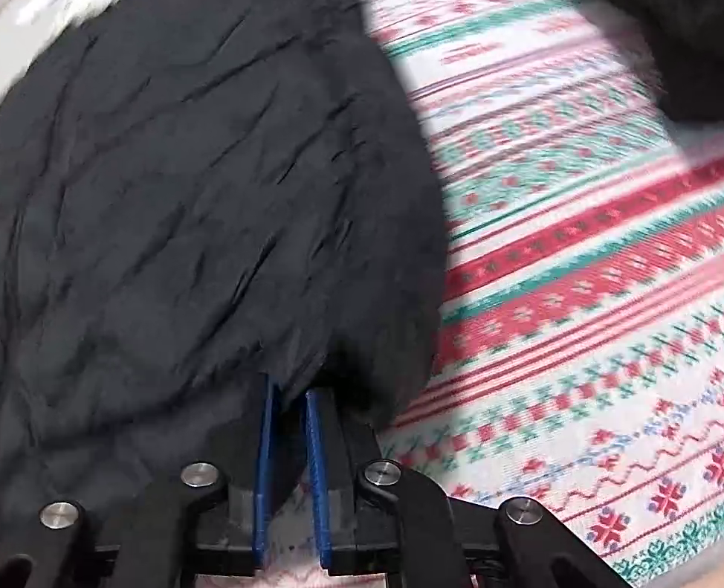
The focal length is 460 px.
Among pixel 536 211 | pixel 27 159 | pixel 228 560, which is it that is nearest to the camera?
pixel 228 560

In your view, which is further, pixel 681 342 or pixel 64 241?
pixel 64 241

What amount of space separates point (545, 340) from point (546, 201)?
5.9 centimetres

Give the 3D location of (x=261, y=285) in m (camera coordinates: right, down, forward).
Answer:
(-0.044, -0.003, 0.200)

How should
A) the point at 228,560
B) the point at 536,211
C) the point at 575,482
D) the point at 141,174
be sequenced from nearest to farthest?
the point at 228,560 → the point at 575,482 → the point at 536,211 → the point at 141,174

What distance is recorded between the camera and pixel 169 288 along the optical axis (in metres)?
0.213

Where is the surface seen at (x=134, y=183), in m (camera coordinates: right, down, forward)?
(-0.139, -0.068, 0.253)

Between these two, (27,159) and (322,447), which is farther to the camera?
(27,159)

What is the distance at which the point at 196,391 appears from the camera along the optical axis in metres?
0.189

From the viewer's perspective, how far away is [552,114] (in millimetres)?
194

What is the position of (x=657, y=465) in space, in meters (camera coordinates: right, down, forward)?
(0.104, 0.059, 0.127)

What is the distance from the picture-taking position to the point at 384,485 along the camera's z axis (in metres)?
0.077

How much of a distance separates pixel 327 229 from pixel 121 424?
0.445 ft

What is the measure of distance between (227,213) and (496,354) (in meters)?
0.143

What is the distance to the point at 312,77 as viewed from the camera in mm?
238

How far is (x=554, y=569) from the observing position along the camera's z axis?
0.196 feet

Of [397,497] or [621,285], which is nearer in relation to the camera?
[397,497]

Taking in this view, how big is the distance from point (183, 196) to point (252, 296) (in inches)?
3.24

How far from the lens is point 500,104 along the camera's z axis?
8.05 inches

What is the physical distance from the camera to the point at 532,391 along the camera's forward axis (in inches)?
5.95

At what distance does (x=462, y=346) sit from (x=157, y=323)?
0.141 meters

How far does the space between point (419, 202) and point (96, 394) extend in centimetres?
18.1

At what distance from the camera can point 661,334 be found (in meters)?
0.143
